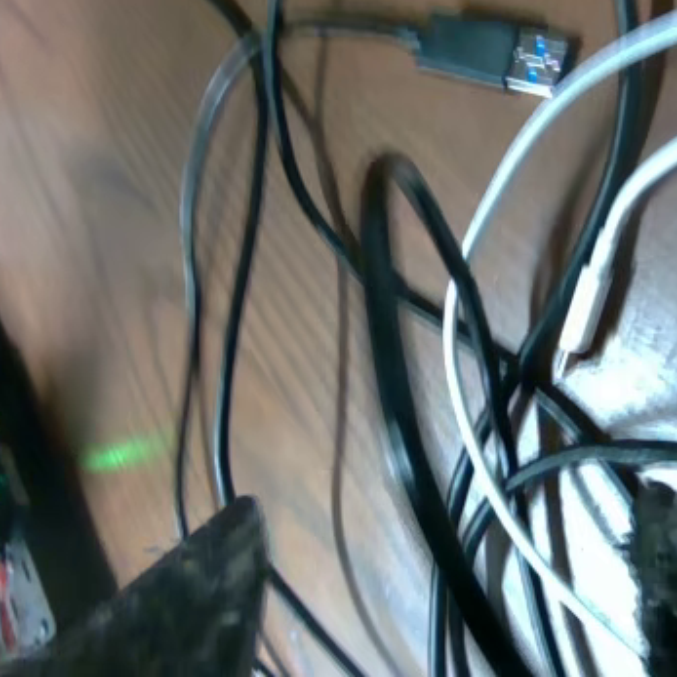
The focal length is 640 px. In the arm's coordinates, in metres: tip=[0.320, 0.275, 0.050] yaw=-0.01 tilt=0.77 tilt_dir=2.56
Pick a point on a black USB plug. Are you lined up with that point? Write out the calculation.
Black USB plug: at (488, 51)
Spot straight below the gripper: (601, 473)
Error right in the picture ≈ -0.027 m
Error up in the picture ≈ 0.097 m
Picture right, in the arm's axes = (cos(yaw), sin(yaw)) = (cos(-0.01), sin(-0.01)) = (1.000, -0.010)
Picture up, in the arm's axes = (-sin(yaw), cos(yaw)) = (0.010, 1.000)
Move = error right × picture right + error up × picture up = -0.027 × (1.000, -0.010) + 0.097 × (0.010, 1.000) = (-0.026, 0.097) m
Target = tip + move = (0.320, 0.275) + (-0.026, 0.097) = (0.294, 0.372) m
Length of the move = √((-0.026)² + 0.097²) = 0.100 m
Lined up (within 0.02 m)? 0.100 ≥ 0.02, so no
